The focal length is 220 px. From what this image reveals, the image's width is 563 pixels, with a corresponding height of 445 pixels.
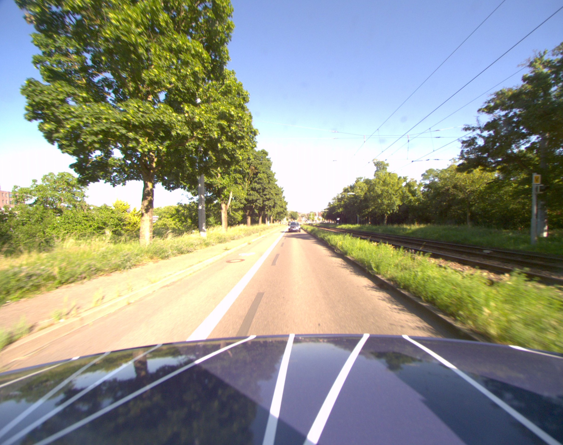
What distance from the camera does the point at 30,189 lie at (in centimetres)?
3400

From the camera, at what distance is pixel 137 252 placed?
859 cm

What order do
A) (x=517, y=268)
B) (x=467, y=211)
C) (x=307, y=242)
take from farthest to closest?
(x=467, y=211)
(x=307, y=242)
(x=517, y=268)

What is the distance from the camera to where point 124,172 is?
11573mm

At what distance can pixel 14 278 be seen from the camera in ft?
14.2

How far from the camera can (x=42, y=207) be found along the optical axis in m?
32.0

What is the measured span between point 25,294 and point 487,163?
26.7 meters

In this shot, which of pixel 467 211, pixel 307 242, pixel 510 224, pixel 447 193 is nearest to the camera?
pixel 307 242

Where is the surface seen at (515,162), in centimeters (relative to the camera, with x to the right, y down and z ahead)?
(1798, -456, 1591)

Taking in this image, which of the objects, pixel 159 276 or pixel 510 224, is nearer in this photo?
pixel 159 276

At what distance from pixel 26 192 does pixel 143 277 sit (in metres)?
40.3

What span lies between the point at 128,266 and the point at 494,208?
35671 millimetres

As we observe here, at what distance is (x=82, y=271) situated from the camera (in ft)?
20.9

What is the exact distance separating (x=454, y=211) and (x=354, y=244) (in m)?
31.1

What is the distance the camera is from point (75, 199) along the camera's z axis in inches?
1487

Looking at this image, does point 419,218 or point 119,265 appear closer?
point 119,265

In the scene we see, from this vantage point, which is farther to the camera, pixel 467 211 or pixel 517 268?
pixel 467 211

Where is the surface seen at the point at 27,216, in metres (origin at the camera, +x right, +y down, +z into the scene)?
(-33.48, -0.71, 31.07)

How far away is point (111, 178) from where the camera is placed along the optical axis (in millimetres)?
11131

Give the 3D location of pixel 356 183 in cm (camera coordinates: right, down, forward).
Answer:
(1968, -1013, 5627)

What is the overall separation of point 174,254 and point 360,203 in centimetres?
4907

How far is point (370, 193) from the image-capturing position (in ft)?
148

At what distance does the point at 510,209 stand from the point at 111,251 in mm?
34123
